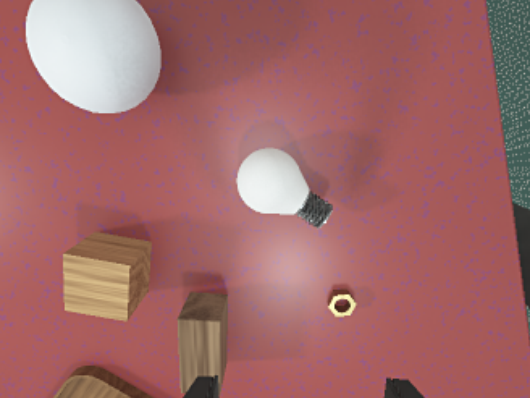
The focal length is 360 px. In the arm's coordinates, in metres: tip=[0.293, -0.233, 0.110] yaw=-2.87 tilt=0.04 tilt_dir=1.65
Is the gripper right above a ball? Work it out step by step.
Ball: pixel (92, 44)
Where the gripper would land: (292, 268)
Gap right in the picture ≈ -0.085 m
Gap up in the picture ≈ 0.126 m
Picture right, in the arm's axes = (cos(yaw), sin(yaw)) = (cos(-2.87), sin(-2.87)) = (-0.963, -0.268)
Picture up, in the arm's axes = (-sin(yaw), cos(yaw)) = (0.268, -0.963)
Move = gap right × picture right + gap up × picture up = -0.085 × (-0.963, -0.268) + 0.126 × (0.268, -0.963) = (0.116, -0.099) m
Goal = tip + move = (0.293, -0.233) + (0.116, -0.099) = (0.409, -0.332) m
Length of the move = √(0.116² + (-0.099)²) = 0.153 m
Lined up (within 0.02 m)? 0.153 ≥ 0.02, so no
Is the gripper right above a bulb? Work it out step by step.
Bulb: pixel (280, 188)
Where the gripper would land: (292, 268)
Gap right in the picture ≈ -0.009 m
Gap up in the picture ≈ 0.062 m
Picture right, in the arm's axes = (cos(yaw), sin(yaw)) = (cos(-2.87), sin(-2.87)) = (-0.963, -0.268)
Picture up, in the arm's axes = (-sin(yaw), cos(yaw)) = (0.268, -0.963)
Move = gap right × picture right + gap up × picture up = -0.009 × (-0.963, -0.268) + 0.062 × (0.268, -0.963) = (0.025, -0.057) m
Goal = tip + move = (0.293, -0.233) + (0.025, -0.057) = (0.318, -0.290) m
Length of the move = √(0.025² + (-0.057)²) = 0.062 m
Lined up (within 0.02 m)? 0.062 ≥ 0.02, so no
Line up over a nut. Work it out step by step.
Nut: pixel (344, 308)
Where the gripper would land: (292, 268)
Gap right in the picture ≈ 0.036 m
Gap up in the picture ≈ -0.027 m
Picture right, in the arm's axes = (cos(yaw), sin(yaw)) = (cos(-2.87), sin(-2.87)) = (-0.963, -0.268)
Picture up, in the arm's axes = (-sin(yaw), cos(yaw)) = (0.268, -0.963)
Move = gap right × picture right + gap up × picture up = 0.036 × (-0.963, -0.268) + (-0.027) × (0.268, -0.963) = (-0.042, 0.016) m
Goal = tip + move = (0.293, -0.233) + (-0.042, 0.016) = (0.251, -0.217) m
Length of the move = √((-0.042)² + 0.016²) = 0.045 m
Lined up before moving (within 0.02 m)? 0.045 ≥ 0.02, so no
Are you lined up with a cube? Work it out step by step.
Cube: pixel (107, 275)
Where the gripper would land: (292, 268)
Gap right in the picture ≈ -0.106 m
Gap up in the picture ≈ 0.012 m
Picture right, in the arm's axes = (cos(yaw), sin(yaw)) = (cos(-2.87), sin(-2.87)) = (-0.963, -0.268)
Picture up, in the arm's axes = (-sin(yaw), cos(yaw)) = (0.268, -0.963)
Move = gap right × picture right + gap up × picture up = -0.106 × (-0.963, -0.268) + 0.012 × (0.268, -0.963) = (0.105, 0.017) m
Goal = tip + move = (0.293, -0.233) + (0.105, 0.017) = (0.398, -0.216) m
Length of the move = √(0.105² + 0.017²) = 0.106 m
Lined up (within 0.02 m)? 0.106 ≥ 0.02, so no
